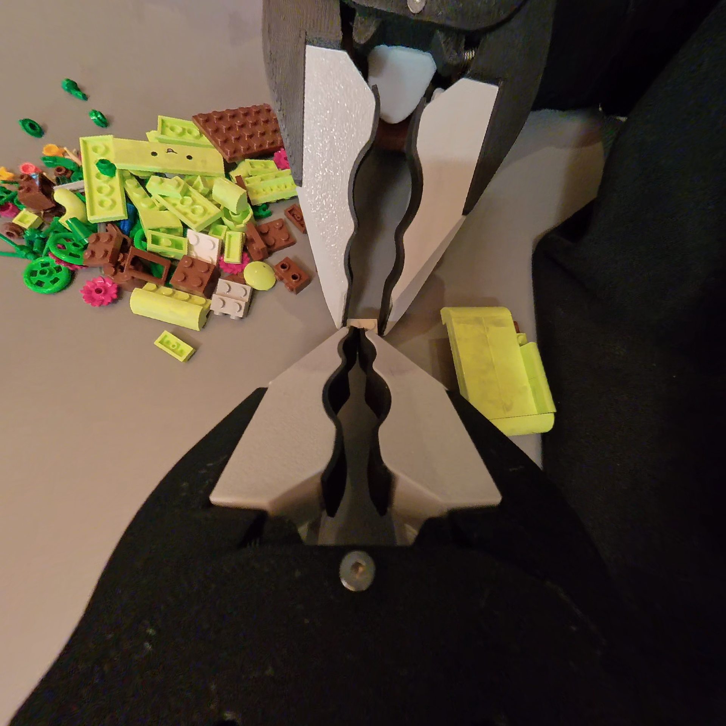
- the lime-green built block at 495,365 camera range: 5.5 inches.
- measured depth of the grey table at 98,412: 5.4 inches.
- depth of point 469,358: 5.4 inches.
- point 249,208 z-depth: 6.3 inches.
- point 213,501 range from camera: 2.5 inches.
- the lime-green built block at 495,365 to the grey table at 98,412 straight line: 7.1 inches.
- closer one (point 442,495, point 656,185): Point 442,495.
